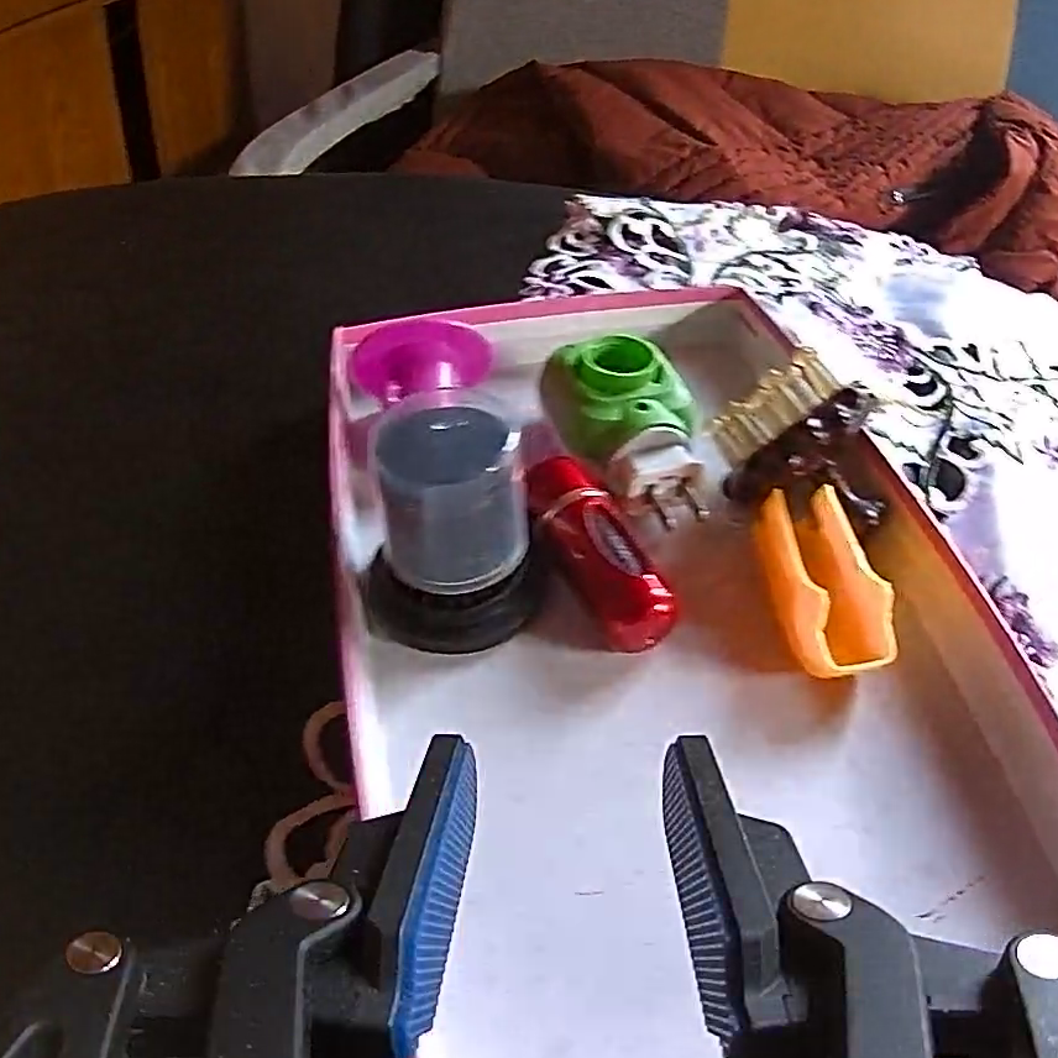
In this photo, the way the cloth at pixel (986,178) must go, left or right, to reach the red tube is left.
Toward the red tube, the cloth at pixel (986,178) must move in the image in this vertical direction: down.
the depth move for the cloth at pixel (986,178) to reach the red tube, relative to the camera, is closer
